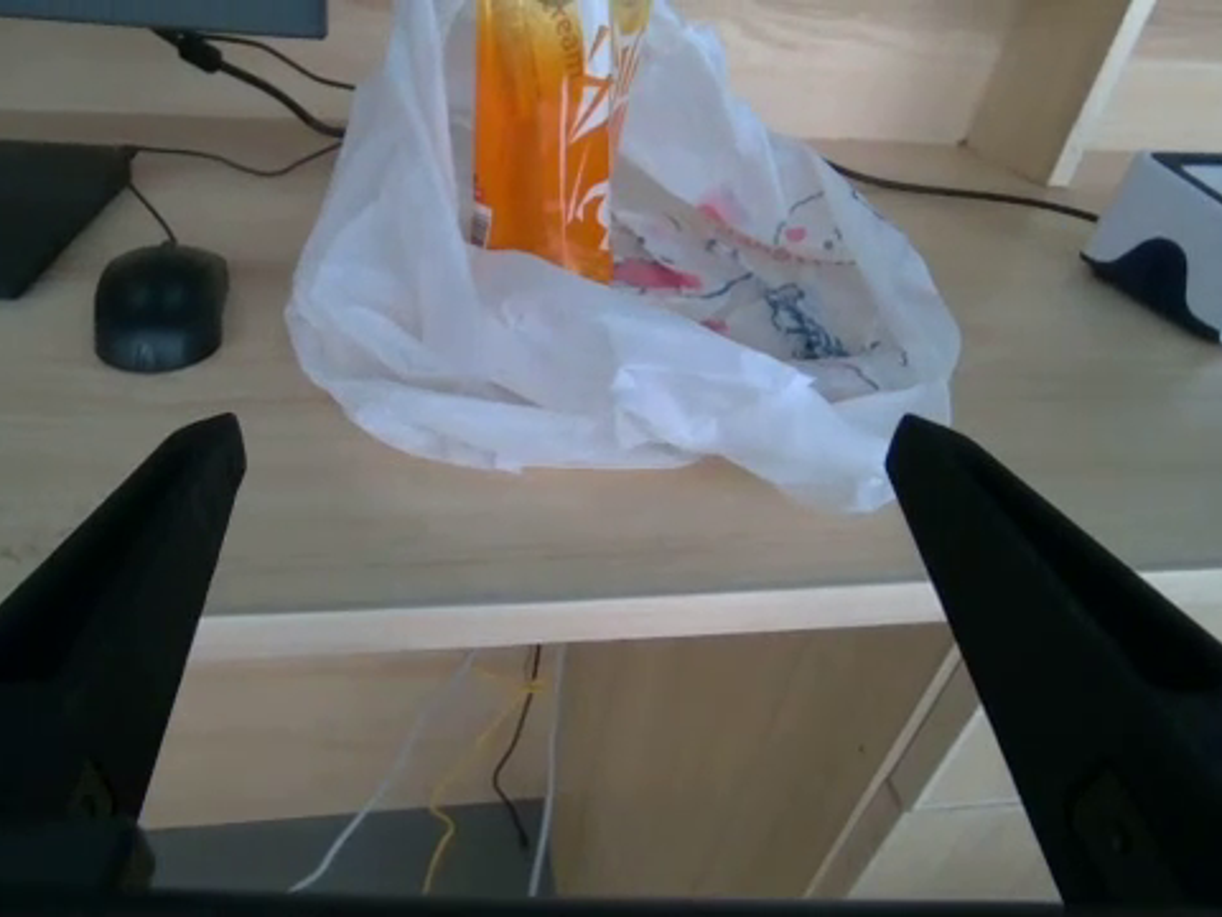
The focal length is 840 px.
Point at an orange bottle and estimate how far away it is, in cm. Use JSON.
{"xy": [558, 47], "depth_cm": 30.9}
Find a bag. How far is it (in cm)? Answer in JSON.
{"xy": [640, 385], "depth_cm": 24.1}
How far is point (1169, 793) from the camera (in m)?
0.075
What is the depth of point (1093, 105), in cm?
59.1
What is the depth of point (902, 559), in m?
0.282
